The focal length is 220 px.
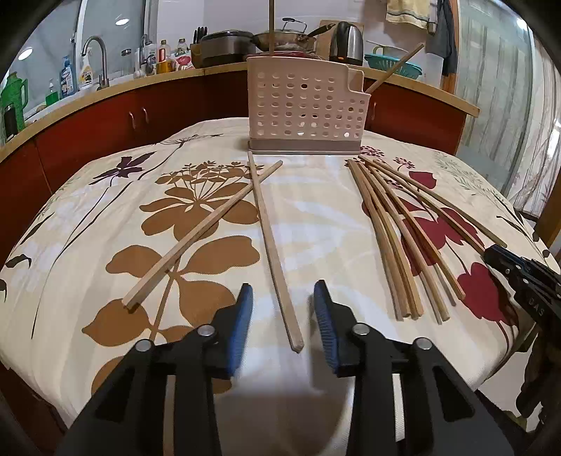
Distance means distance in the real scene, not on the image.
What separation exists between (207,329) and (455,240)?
0.244 metres

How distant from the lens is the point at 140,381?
0.047 metres

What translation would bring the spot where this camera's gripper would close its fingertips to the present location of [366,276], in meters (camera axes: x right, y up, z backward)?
(0.061, 0.005, -0.014)

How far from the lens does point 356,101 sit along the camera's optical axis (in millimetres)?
260

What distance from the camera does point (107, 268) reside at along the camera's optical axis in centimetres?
13.5

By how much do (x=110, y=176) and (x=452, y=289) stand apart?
46.4 cm

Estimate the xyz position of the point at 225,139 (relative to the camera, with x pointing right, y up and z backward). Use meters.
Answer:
(-0.104, 0.179, -0.361)

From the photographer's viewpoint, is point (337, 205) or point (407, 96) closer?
point (337, 205)

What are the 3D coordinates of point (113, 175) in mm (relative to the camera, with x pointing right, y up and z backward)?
(-283, 102, -268)

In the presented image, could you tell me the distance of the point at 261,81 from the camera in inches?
9.02

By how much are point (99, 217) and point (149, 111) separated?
68.7cm

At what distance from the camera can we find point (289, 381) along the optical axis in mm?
92

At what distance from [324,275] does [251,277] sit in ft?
0.163

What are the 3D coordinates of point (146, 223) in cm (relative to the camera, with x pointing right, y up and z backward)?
(-13.1, 1.2, -17.8)

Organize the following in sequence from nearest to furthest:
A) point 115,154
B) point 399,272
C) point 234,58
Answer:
point 399,272
point 115,154
point 234,58

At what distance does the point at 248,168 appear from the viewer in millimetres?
263

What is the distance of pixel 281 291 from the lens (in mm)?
135

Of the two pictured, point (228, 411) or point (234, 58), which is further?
point (234, 58)

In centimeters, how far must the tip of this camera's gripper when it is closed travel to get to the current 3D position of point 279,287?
0.7

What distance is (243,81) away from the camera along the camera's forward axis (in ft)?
2.381

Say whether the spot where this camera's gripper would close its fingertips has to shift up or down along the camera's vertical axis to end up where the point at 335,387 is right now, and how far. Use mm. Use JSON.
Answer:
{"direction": "down", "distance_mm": 44}

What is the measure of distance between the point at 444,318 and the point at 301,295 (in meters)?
0.103

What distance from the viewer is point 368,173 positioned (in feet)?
0.856

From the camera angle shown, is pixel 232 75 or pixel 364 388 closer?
pixel 364 388

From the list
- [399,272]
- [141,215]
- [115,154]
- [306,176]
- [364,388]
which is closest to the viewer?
[364,388]

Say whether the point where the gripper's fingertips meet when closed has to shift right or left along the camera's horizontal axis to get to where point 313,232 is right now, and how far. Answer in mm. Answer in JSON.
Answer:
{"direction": "right", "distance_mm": 27}

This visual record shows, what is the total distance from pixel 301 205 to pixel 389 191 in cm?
11.4
